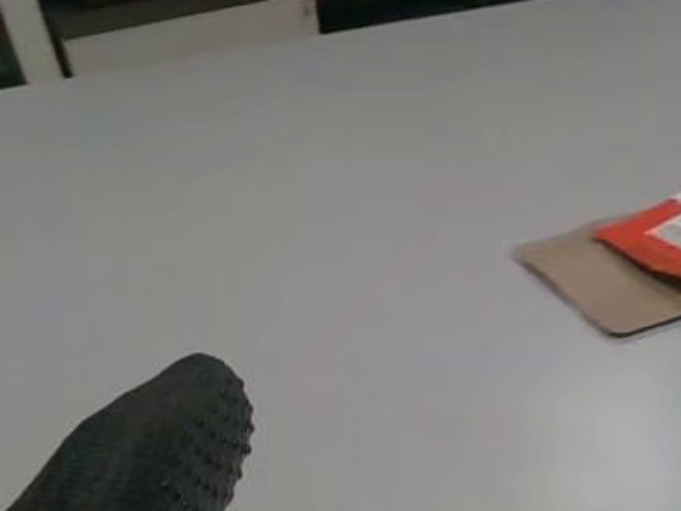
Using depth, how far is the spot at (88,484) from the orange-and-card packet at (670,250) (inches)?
Around 9.0 in
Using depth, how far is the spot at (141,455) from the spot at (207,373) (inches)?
Around 0.5 in
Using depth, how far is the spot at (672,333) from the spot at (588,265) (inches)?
Around 1.8 in
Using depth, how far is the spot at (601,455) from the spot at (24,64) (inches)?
Around 49.5 in
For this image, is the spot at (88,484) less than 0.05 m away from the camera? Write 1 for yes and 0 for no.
0
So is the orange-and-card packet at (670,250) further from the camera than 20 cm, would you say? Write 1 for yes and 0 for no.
1
